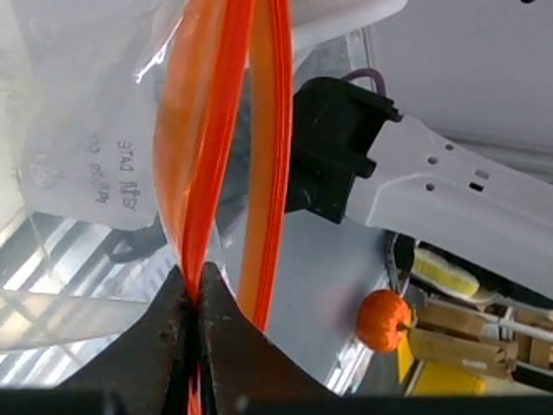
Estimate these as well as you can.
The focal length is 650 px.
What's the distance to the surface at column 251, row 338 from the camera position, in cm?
Estimated at 10.0 centimeters.
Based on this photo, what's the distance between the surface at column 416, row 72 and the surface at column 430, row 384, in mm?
It comes to 3664 millimeters.
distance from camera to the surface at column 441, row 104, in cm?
Approximately 77.1 centimeters.
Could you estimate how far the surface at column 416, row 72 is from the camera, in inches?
Approximately 29.5 inches.
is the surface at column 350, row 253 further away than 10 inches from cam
Yes
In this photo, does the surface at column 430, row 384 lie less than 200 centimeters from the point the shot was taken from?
No
